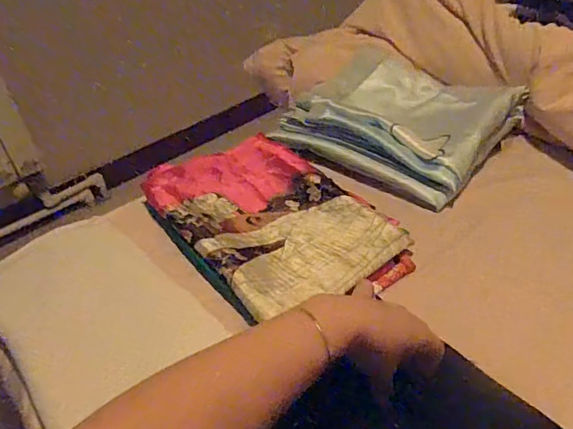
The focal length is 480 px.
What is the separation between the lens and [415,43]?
84.9 cm

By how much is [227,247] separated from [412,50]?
1.751ft

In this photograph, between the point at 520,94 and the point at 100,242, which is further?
the point at 520,94

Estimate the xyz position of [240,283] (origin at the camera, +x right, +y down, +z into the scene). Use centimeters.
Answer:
(-4.8, 7.3, 51.1)

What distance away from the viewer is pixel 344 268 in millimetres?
520

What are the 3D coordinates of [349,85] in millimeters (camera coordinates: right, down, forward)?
(108, -224, 830)

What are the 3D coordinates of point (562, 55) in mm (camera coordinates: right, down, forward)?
(397, -229, 677)

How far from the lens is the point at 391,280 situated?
20.77 inches

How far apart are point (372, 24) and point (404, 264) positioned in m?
0.568

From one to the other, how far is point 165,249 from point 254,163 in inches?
6.87

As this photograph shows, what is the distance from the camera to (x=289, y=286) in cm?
51.5

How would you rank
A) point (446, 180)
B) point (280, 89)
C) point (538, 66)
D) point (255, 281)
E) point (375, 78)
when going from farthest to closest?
1. point (280, 89)
2. point (375, 78)
3. point (538, 66)
4. point (446, 180)
5. point (255, 281)

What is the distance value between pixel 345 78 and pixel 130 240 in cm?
48.4

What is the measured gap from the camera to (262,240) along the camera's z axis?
57.8 cm

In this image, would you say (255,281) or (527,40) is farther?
(527,40)

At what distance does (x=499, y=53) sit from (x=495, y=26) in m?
0.045

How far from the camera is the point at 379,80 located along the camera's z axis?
2.711 ft

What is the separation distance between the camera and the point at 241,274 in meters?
0.523

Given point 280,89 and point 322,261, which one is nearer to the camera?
point 322,261

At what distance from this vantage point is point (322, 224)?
0.591m

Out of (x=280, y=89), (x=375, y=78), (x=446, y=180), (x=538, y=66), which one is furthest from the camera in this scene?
(x=280, y=89)

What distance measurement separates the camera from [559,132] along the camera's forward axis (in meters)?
0.659

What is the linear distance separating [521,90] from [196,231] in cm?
51.9
